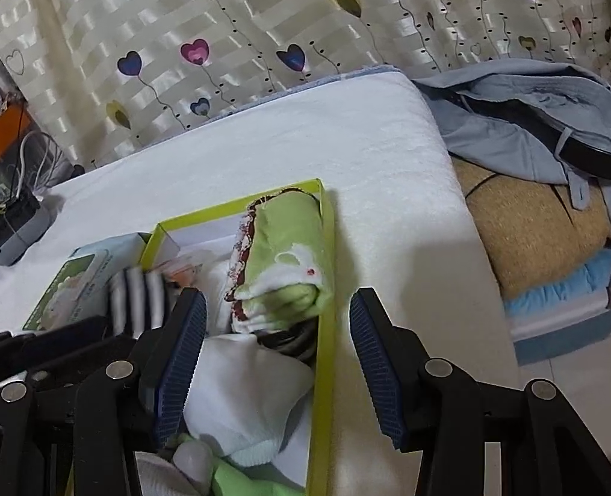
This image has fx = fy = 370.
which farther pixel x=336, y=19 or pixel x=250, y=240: pixel x=336, y=19
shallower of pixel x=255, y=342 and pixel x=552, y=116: pixel x=255, y=342
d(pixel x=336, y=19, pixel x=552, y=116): 38cm
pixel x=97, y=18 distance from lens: 49cm
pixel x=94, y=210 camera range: 46cm
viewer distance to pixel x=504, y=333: 18cm
